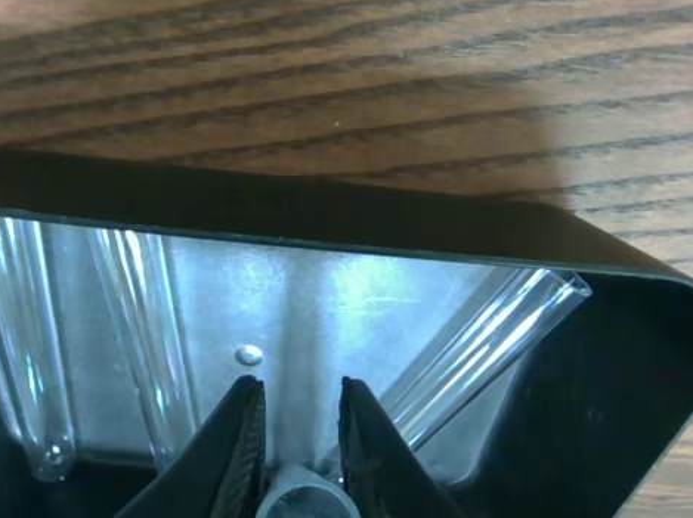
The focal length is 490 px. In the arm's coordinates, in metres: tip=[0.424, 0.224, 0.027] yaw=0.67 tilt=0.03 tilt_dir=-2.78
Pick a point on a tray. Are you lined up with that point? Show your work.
Tray: at (658, 354)
Going straight down, the gripper lands at: (308, 304)
Gap right in the picture ≈ 0.074 m
Gap up in the picture ≈ 0.011 m, ignoring height (the point only appears below the landing spot because of the viewpoint)
Picture right, in the arm's axes = (cos(yaw), sin(yaw)) = (cos(0.67), sin(0.67)) = (0.784, 0.621)
Picture up, in the arm's axes = (-sin(yaw), cos(yaw)) = (-0.621, 0.784)
Move = gap right · picture right + gap up · picture up = 0.074 · (0.784, 0.621) + 0.011 · (-0.621, 0.784) = (0.051, 0.055) m
New position = tip + move = (0.424, 0.224) + (0.051, 0.055) = (0.475, 0.279) m
Distance to move = √(0.051² + 0.055²) = 0.075 m
Lined up (within 0.02 m)? 0.075 ≥ 0.02, so no
